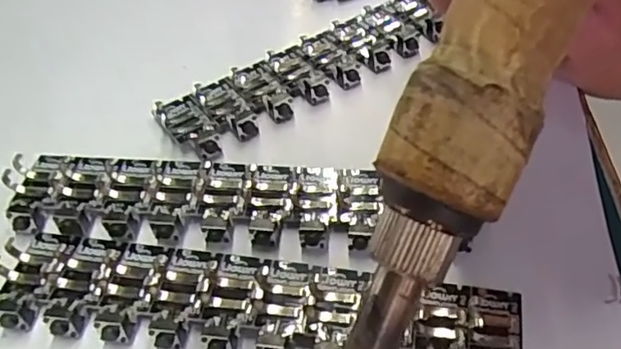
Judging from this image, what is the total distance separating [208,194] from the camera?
148mm

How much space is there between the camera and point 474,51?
0.08m

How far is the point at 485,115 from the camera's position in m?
0.08

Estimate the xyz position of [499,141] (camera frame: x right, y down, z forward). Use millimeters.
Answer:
(26, -4, 81)

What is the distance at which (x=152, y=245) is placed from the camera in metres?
0.14

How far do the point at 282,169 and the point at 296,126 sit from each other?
1.6 cm

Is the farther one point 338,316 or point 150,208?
point 150,208

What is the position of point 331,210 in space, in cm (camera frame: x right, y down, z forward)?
(0.5, 0.9, 14.3)

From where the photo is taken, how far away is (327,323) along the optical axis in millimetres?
124

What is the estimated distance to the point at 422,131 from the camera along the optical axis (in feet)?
0.27

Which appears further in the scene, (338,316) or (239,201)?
(239,201)

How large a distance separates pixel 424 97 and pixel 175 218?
3.16 inches

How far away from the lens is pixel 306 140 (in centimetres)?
16.3

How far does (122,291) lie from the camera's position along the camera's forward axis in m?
0.13

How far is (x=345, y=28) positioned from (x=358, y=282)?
0.09 m

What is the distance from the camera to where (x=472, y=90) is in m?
0.08

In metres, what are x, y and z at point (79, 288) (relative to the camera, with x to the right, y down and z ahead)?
(-0.049, 0.025, 0.136)

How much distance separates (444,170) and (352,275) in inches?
2.25

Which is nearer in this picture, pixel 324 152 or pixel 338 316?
pixel 338 316

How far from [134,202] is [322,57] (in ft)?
0.22
